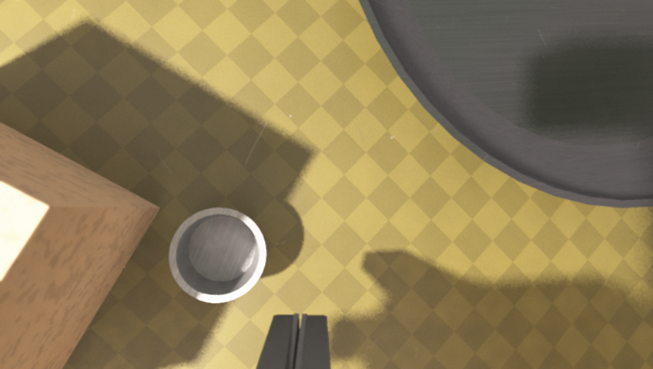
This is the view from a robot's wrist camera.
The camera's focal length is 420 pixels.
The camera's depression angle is 79°.
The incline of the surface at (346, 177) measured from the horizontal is 0°.
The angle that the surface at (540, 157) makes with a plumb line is 62°.
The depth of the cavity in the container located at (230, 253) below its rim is 23 millimetres.
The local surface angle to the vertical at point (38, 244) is 0°.
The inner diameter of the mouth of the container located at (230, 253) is 28 millimetres.
